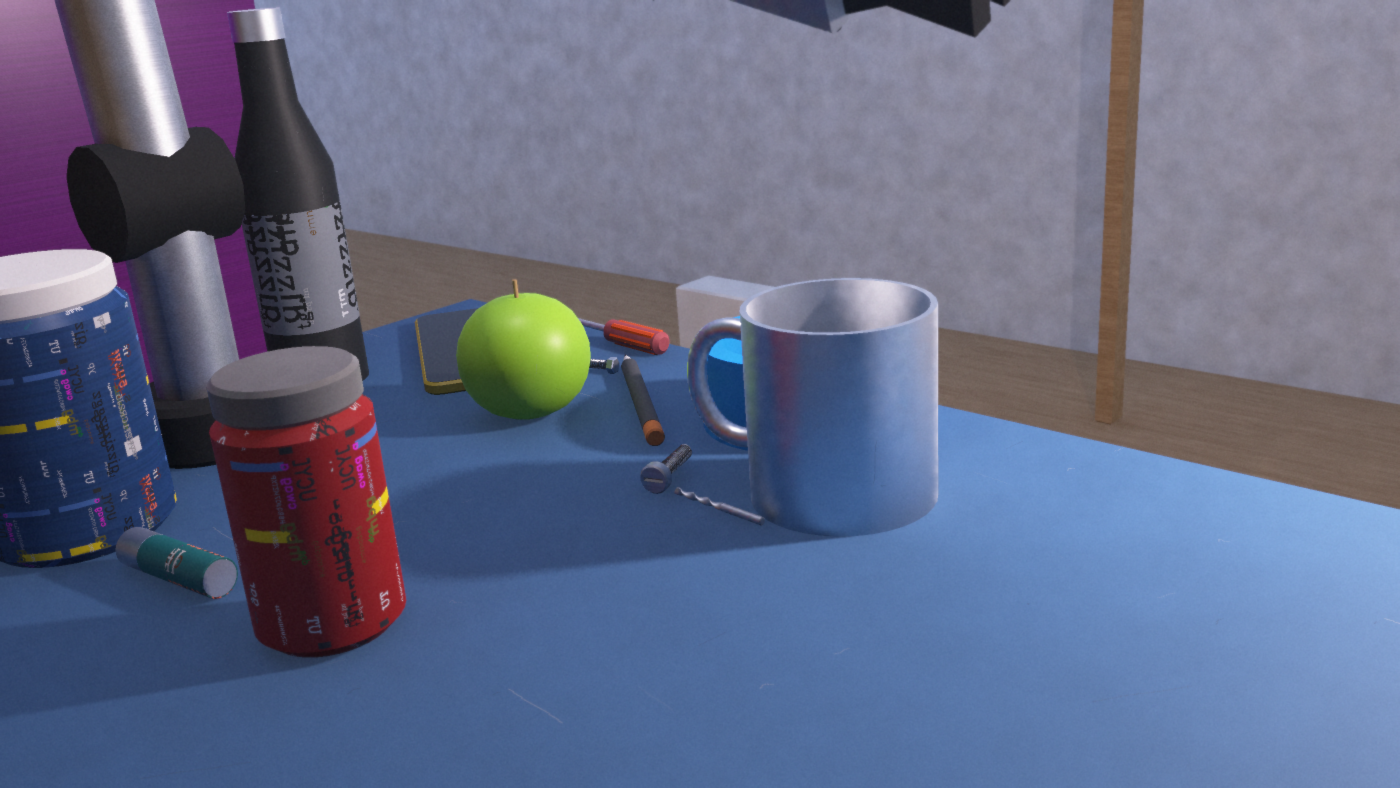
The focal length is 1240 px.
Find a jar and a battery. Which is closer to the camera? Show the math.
Jar: at (306, 499), depth ≈ 45.7 cm
Battery: at (177, 562), depth ≈ 53.7 cm
Depths: 45.7 < 53.7
Closer to the camera: jar
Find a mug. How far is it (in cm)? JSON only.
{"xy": [833, 403], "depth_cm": 52.8}
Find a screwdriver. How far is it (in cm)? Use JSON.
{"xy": [632, 335], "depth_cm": 81.2}
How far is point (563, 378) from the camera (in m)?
0.686
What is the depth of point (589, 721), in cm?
43.2
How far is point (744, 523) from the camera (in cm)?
56.9
